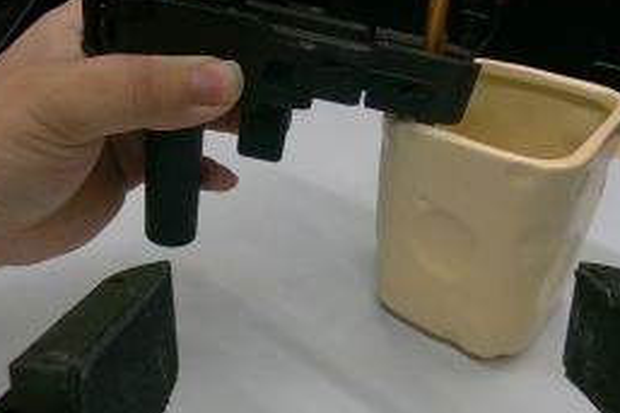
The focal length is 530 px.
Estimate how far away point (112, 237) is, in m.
0.329
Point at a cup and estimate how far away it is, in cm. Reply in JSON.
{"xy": [490, 179], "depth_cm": 18.6}
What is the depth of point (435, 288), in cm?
23.4
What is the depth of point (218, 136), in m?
0.429
